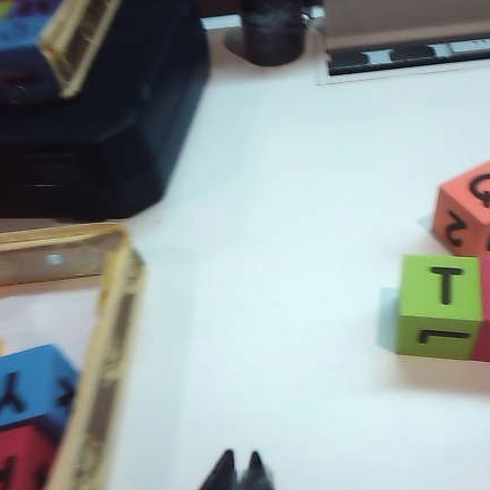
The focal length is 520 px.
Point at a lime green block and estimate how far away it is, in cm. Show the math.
Pixel: (439, 311)
Edges: (437, 356), (443, 256)
Apparent size = √((443 - 437)² + (356 - 256)²) = 100 px
Actual size ≈ 6.8 cm
Distance = focal length · actual size / apparent size = 520 · 6.8 / 100 = 35.4 cm
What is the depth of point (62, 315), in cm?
41.4
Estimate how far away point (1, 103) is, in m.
0.452
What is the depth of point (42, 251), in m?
0.415
